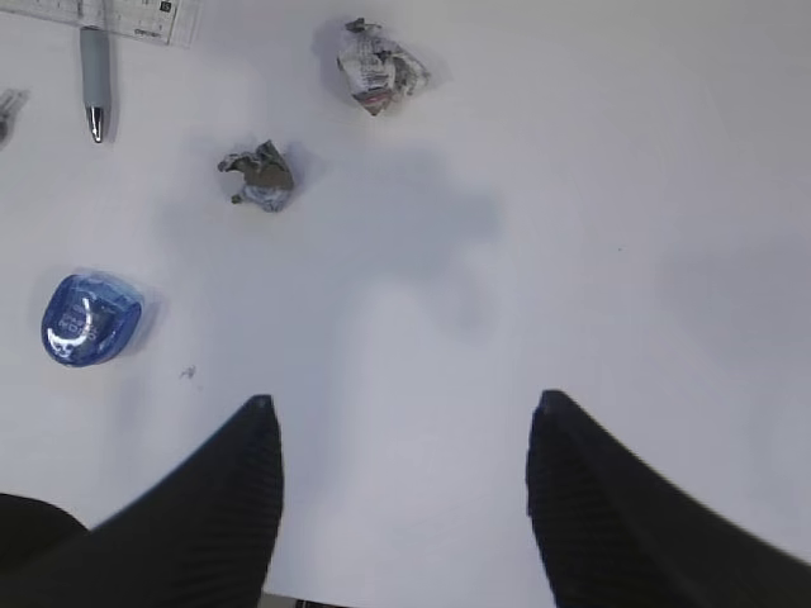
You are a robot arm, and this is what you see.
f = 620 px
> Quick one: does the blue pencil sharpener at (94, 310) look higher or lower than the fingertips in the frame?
higher
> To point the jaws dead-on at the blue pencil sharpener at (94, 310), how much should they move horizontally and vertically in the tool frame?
14.0 cm left, then 6.0 cm down
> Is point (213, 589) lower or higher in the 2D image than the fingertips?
lower
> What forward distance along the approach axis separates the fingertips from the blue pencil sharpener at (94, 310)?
approx. 16.3 cm
